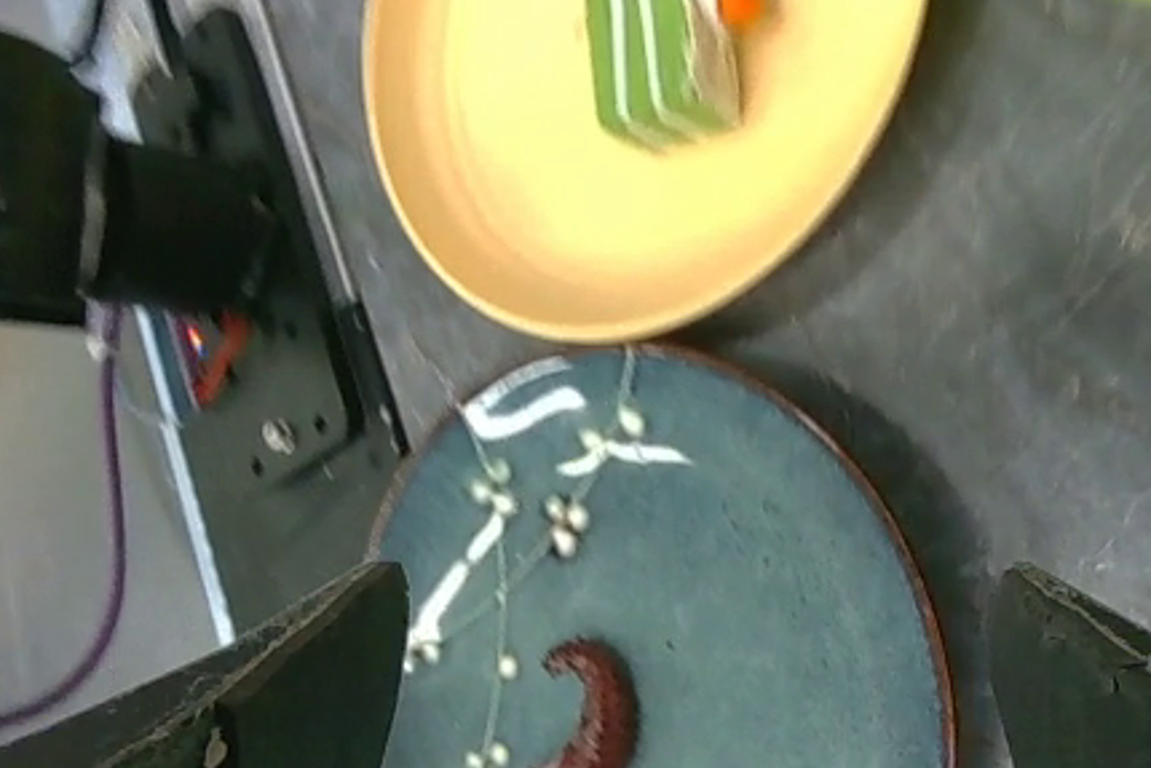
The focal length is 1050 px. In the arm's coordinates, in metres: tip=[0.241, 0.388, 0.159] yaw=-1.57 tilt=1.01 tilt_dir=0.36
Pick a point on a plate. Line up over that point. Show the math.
Plate: at (579, 236)
Spot straight below the gripper: (971, 540)
Gap right in the picture ≈ -0.124 m
Gap up in the picture ≈ 0.096 m
Picture right, in the arm's axes = (cos(yaw), sin(yaw)) = (cos(-1.57), sin(-1.57)) = (0.001, -1.000)
Picture up, in the arm's axes = (-sin(yaw), cos(yaw)) = (1.000, 0.001)
Move = gap right · picture right + gap up · picture up = -0.124 · (0.001, -1.000) + 0.096 · (1.000, 0.001) = (0.096, 0.124) m
Goal = tip + move = (0.241, 0.388) + (0.096, 0.124) = (0.337, 0.512) m
Length of the move = √(0.096² + 0.124²) = 0.157 m
Lined up to begin with (within 0.02 m)? 0.157 ≥ 0.02, so no
